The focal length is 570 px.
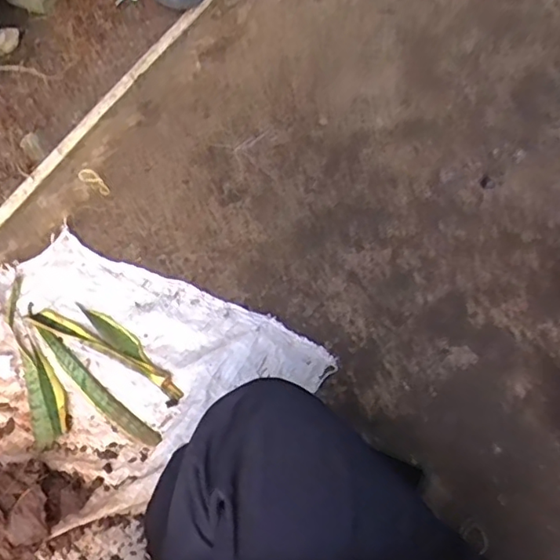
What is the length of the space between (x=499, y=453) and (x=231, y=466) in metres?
0.448

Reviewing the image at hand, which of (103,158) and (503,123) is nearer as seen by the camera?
(103,158)

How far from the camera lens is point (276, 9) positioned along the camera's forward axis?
1.178 m

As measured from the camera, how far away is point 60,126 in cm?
98.4

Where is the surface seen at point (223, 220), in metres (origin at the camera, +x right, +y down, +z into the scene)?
(-0.092, -0.091, 0.927)

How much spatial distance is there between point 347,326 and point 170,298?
26.1 cm

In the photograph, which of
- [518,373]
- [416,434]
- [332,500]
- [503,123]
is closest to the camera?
[332,500]

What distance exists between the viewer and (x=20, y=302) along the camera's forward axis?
816mm

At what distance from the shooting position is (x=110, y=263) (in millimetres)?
863

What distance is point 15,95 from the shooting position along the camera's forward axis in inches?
39.50

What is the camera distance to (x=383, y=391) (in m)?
0.800

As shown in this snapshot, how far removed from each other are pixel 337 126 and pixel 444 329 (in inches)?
15.44

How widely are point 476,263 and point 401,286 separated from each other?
0.127 m

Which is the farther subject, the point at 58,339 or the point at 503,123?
the point at 503,123

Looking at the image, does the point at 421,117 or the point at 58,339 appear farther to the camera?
the point at 421,117

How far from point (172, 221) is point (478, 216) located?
1.572 ft

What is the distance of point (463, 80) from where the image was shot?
3.813 ft

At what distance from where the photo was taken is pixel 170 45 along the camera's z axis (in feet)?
3.605

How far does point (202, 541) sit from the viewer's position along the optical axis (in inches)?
19.23

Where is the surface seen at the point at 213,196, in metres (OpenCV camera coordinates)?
(-0.111, -0.132, 0.948)

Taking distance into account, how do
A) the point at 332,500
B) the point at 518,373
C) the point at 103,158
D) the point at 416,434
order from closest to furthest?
the point at 332,500 < the point at 416,434 < the point at 518,373 < the point at 103,158

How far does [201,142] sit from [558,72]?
25.07 inches

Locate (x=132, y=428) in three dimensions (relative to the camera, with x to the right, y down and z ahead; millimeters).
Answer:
(-196, 199, 730)
